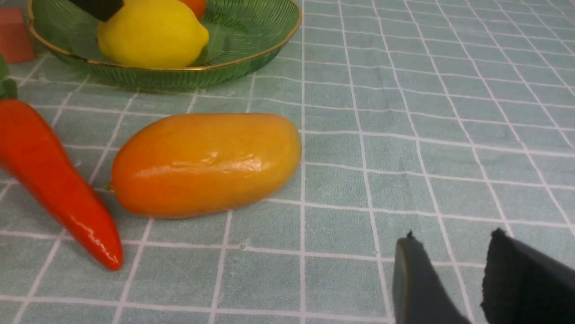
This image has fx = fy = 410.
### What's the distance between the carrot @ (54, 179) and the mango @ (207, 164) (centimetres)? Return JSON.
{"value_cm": 9.0}

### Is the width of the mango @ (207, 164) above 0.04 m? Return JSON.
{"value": true}

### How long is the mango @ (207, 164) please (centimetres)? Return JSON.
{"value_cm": 11.0}

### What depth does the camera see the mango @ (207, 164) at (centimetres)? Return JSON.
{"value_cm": 23.4}

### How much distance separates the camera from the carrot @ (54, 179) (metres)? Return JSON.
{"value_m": 0.239}

